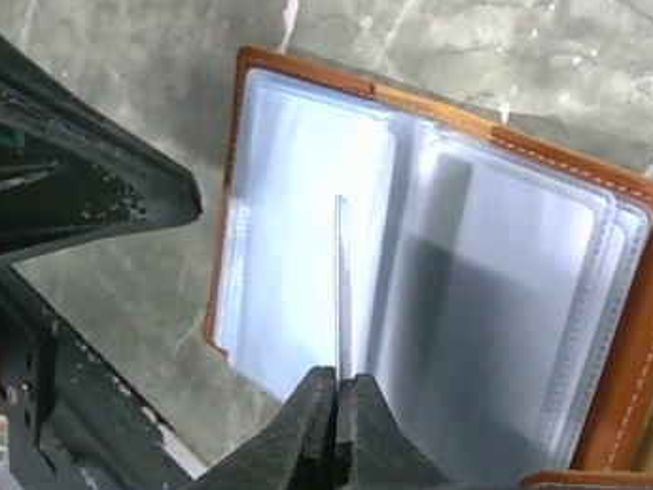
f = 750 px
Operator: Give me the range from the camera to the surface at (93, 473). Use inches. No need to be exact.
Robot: 14 in
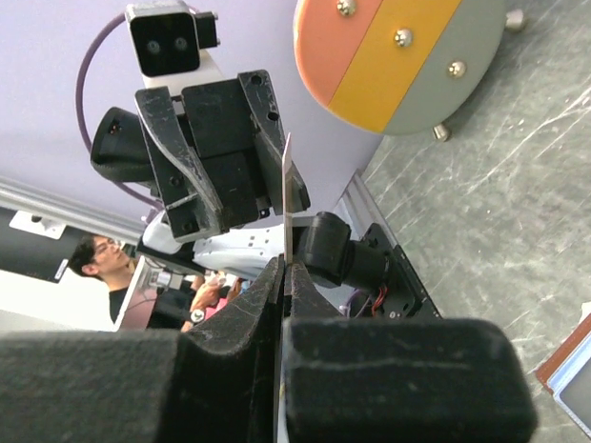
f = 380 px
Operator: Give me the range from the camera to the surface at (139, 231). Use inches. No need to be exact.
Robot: 33 in
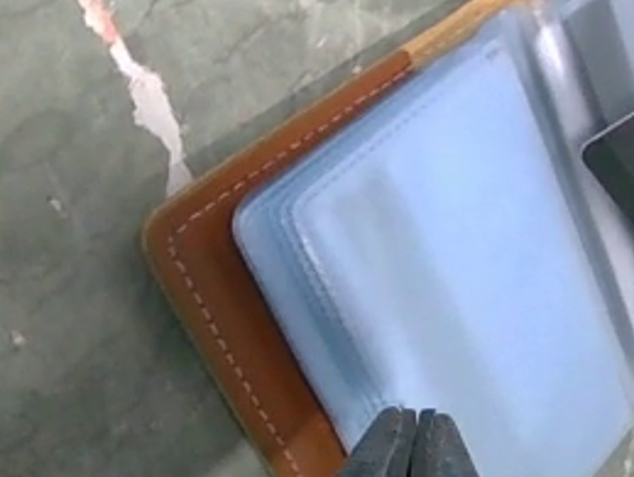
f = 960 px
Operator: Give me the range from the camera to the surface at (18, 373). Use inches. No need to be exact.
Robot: 6 in
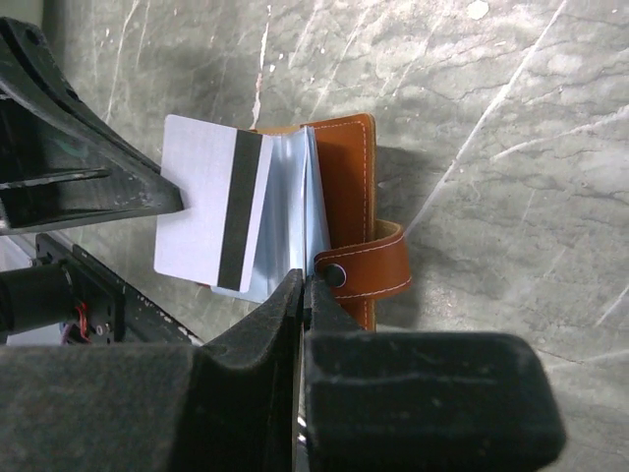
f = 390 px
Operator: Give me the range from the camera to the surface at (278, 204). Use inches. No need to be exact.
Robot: 7 in
